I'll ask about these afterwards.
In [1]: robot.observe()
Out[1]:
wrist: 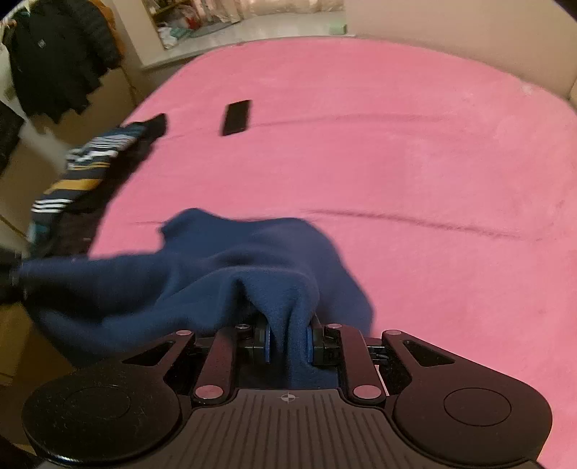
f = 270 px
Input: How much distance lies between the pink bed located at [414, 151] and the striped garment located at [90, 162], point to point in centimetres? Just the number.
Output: 70.7
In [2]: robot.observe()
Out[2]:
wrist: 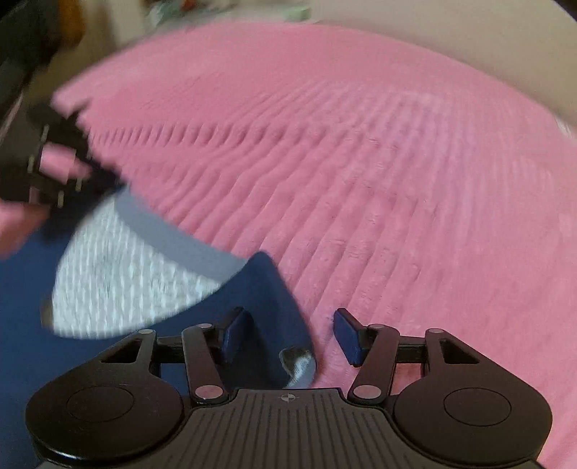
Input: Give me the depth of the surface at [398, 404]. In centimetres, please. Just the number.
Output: 5.0
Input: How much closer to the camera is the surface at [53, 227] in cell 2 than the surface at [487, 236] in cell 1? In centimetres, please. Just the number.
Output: 14.5
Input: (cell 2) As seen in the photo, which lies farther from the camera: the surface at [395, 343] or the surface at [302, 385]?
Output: surface at [302, 385]
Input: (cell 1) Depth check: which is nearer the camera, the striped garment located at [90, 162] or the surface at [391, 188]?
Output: surface at [391, 188]
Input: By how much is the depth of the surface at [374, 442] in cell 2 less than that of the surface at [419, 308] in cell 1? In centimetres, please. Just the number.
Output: 26.7
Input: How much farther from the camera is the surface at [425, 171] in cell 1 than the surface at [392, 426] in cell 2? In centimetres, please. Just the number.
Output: 36.7
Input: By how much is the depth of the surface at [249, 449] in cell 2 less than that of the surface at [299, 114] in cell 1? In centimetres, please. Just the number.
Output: 50.7
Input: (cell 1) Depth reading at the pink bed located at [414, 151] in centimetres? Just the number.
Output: 44.0
